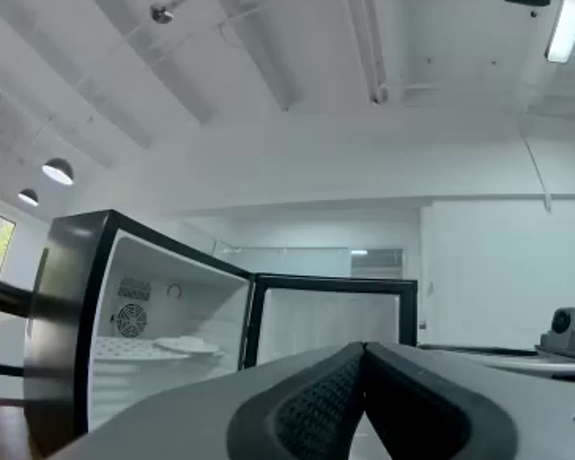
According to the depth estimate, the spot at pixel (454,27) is 1.68 meters from the camera.
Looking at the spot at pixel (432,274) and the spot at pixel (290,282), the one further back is the spot at pixel (432,274).
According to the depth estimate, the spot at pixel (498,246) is 1.74 meters from the camera.
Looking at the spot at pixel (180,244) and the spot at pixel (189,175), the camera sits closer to the spot at pixel (180,244).
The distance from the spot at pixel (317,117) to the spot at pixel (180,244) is 3.16 meters.
